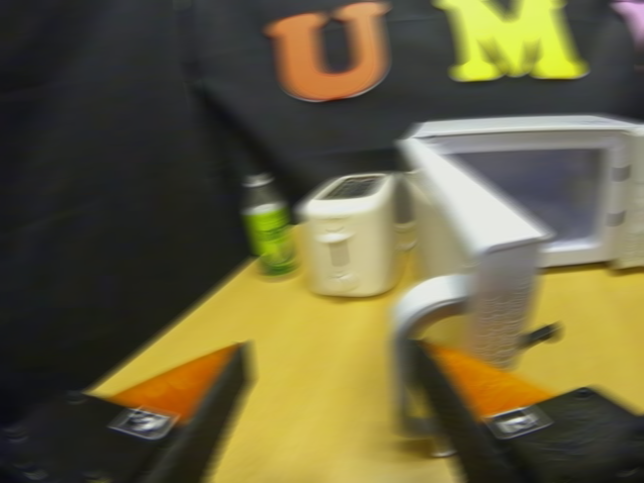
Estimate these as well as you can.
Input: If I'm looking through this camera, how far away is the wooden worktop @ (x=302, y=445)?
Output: 24.7cm
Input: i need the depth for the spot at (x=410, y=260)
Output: 54.4cm
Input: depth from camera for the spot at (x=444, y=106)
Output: 66.2cm
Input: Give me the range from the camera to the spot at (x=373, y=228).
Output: 42.0cm
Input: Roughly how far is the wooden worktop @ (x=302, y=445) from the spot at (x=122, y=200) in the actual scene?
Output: 70.1cm
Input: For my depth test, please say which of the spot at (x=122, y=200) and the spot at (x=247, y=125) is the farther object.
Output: the spot at (x=247, y=125)
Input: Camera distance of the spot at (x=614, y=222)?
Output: 33.7cm
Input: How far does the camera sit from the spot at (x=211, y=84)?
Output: 74.8cm
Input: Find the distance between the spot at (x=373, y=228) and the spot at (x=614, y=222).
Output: 37.8cm
